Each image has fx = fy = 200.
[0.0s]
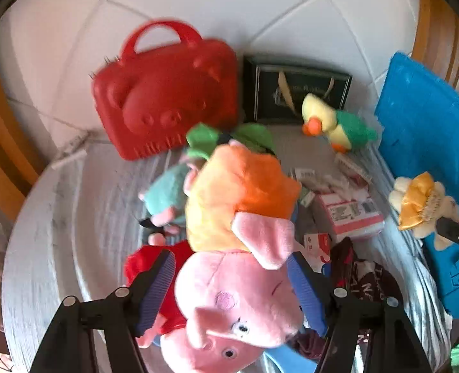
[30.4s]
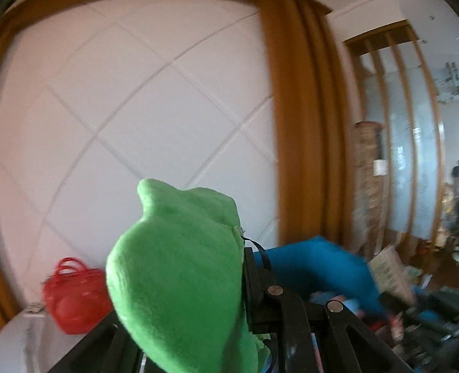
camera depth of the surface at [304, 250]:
63.9 centimetres
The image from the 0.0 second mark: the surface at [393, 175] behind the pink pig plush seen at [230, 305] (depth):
23.4 centimetres
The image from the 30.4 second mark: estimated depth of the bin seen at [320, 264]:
59.5 centimetres
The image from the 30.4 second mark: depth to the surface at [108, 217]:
64.5 centimetres
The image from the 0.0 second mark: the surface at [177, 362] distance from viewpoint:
13.3 centimetres
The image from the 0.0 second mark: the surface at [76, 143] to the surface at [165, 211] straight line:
47.5 centimetres
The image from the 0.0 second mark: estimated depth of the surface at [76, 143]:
46.7 centimetres
